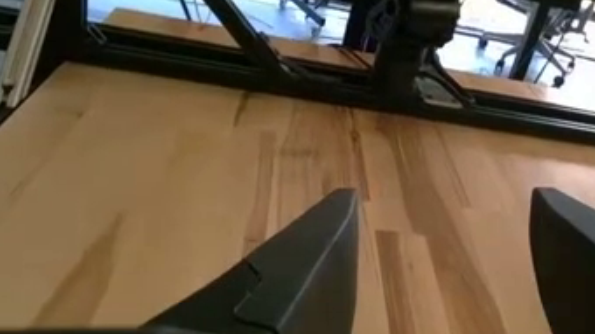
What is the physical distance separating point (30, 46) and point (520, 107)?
56.8 cm

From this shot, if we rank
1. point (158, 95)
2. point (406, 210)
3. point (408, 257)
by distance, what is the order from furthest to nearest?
1. point (158, 95)
2. point (406, 210)
3. point (408, 257)

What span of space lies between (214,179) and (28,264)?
15.6 centimetres

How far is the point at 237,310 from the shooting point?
0.066 metres

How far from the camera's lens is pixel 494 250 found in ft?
1.574

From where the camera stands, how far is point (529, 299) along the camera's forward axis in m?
0.434

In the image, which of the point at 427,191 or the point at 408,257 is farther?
the point at 427,191

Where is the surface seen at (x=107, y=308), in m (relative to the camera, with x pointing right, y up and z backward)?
(-0.112, -0.085, -0.380)

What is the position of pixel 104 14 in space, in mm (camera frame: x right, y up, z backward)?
(-232, 188, -738)

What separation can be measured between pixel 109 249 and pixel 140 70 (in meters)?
0.291

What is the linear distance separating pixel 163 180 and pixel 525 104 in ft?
1.596

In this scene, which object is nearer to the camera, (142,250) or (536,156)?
(142,250)

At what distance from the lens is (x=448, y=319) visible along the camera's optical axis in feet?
1.337

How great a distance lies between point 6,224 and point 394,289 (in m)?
0.271

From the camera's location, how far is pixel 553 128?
69.3 cm

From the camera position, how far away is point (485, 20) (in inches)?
129.08

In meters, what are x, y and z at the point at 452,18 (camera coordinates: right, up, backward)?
(0.170, 0.163, -0.601)

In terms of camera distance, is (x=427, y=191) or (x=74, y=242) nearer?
(x=74, y=242)

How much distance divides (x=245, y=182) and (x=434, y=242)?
17.1 cm

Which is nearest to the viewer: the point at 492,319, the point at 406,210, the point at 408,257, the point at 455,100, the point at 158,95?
the point at 492,319

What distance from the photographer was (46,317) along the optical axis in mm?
370

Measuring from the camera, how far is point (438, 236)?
486 mm

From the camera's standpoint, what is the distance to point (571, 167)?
0.640 meters
